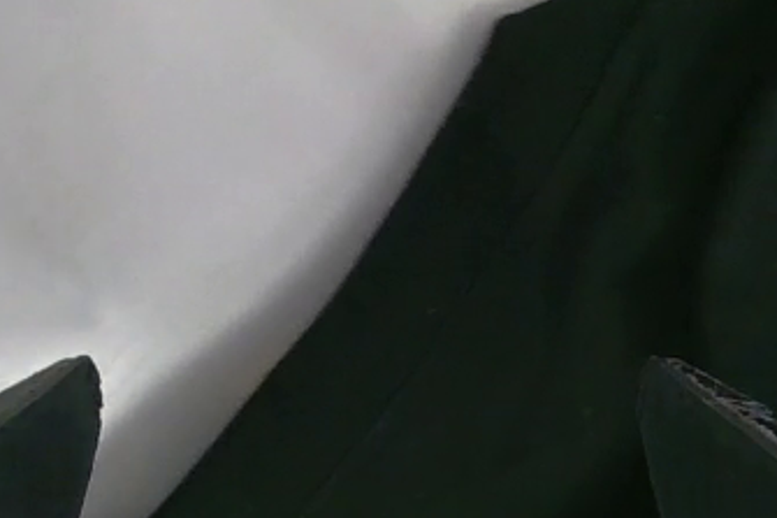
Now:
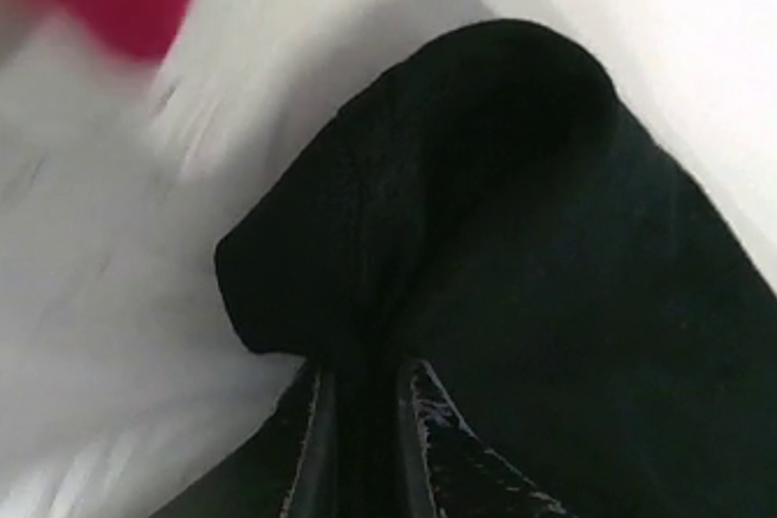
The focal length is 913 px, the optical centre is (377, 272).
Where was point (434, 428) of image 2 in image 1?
on the gripper
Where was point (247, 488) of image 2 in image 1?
on the gripper
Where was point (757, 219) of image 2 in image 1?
out of view
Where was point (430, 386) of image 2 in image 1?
on the gripper
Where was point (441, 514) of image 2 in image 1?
on the gripper
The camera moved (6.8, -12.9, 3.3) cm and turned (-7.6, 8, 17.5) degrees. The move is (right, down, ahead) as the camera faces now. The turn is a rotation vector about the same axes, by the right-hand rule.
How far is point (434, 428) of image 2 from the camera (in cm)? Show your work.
Match in image 1: it moves with the camera, so can't triangulate
Estimated depth ≈ 10.8 cm
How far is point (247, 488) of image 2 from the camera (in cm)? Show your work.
Match in image 1: it moves with the camera, so can't triangulate
Estimated depth ≈ 9.0 cm
